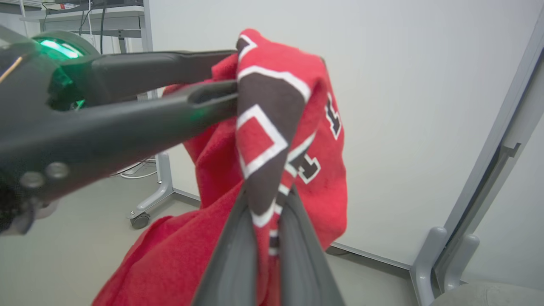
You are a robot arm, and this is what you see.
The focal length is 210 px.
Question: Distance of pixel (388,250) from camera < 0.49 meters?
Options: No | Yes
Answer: No

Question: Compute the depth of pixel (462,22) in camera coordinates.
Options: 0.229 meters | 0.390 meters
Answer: 0.390 meters

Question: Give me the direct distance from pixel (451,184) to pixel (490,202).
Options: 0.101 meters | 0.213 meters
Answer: 0.101 meters

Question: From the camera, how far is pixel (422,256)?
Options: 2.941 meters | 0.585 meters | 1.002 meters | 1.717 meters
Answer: 0.585 meters

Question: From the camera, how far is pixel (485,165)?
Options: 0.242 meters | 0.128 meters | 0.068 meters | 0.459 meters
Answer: 0.459 meters

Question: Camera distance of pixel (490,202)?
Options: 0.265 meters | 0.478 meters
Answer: 0.478 meters

